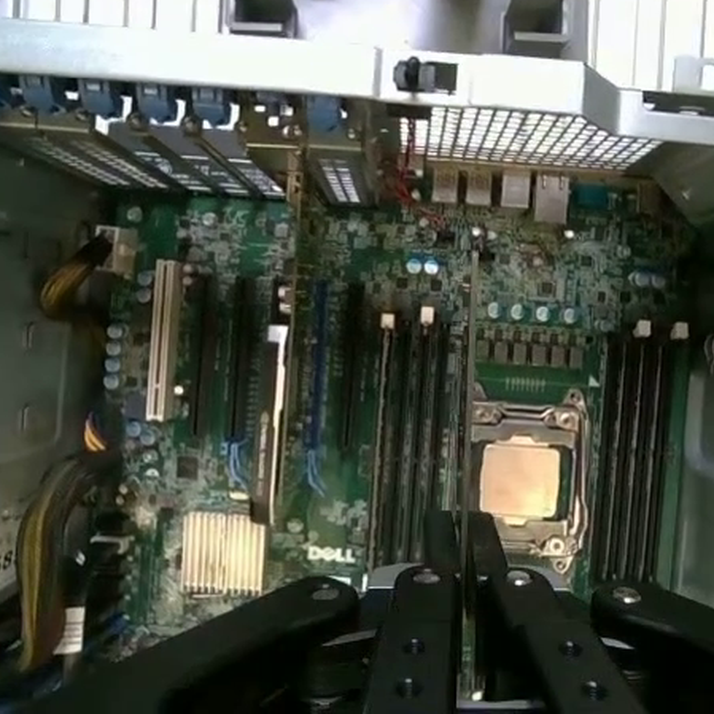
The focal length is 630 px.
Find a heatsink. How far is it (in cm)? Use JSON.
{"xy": [223, 551], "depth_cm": 33.9}
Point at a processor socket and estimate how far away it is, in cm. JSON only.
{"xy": [523, 477], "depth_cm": 34.1}
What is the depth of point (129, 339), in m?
0.342
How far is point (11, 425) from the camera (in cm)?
27.6
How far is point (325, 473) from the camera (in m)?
0.346
